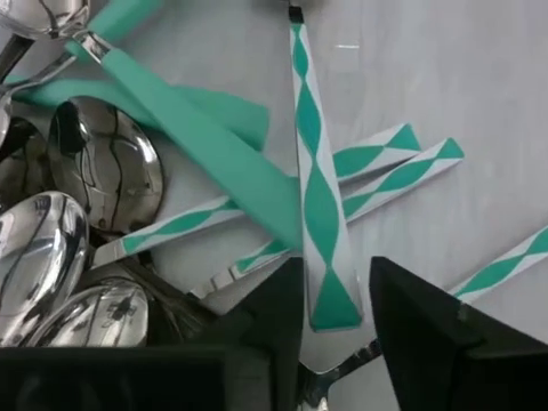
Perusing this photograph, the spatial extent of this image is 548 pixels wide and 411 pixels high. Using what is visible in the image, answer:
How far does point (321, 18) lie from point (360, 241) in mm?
108

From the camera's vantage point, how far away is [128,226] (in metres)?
0.144

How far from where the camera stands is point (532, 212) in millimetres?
138

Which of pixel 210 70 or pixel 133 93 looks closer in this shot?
pixel 133 93

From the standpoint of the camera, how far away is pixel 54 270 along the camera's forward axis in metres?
0.128

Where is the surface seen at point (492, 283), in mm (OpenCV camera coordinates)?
(81, 29, 130)

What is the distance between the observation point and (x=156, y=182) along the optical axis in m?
0.147

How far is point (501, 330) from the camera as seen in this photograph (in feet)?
0.199

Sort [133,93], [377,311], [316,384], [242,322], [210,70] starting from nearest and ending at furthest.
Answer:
[242,322] < [377,311] < [316,384] < [133,93] < [210,70]

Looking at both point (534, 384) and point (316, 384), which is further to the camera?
point (316, 384)

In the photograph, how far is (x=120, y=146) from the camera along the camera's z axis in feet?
0.473

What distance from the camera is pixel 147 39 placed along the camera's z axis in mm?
175

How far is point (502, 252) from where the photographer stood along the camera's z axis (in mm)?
135

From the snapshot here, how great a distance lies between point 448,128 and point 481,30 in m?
0.057

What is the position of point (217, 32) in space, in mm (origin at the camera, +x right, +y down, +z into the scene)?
(-26, -80, 174)

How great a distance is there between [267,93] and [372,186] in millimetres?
63

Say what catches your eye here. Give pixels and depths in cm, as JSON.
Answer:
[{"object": "flat teal-and-white patterned handle", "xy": [316, 195], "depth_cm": 11.1}]

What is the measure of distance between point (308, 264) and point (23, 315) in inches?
3.75
